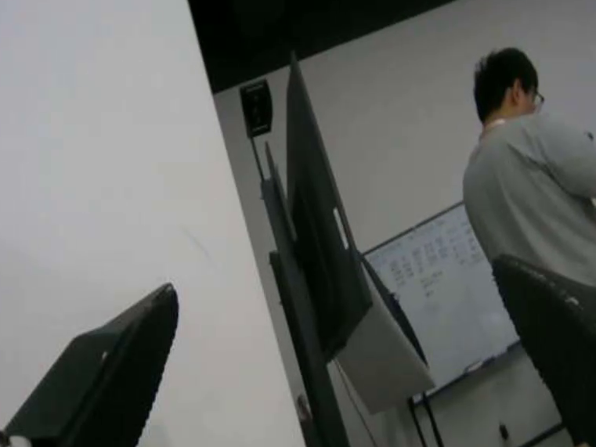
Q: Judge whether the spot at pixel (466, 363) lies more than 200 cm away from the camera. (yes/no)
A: yes
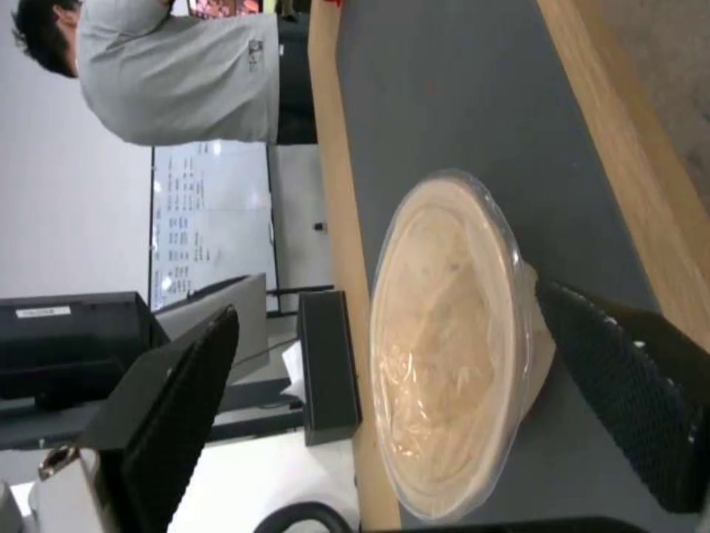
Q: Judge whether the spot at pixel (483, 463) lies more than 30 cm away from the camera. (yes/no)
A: no
